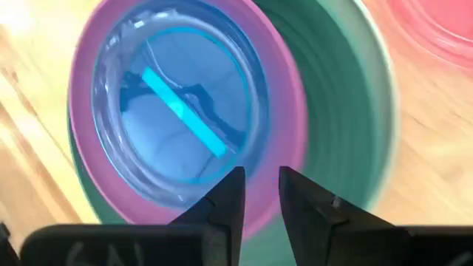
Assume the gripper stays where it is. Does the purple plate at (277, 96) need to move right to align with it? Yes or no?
no
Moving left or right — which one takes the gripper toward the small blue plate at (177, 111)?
left
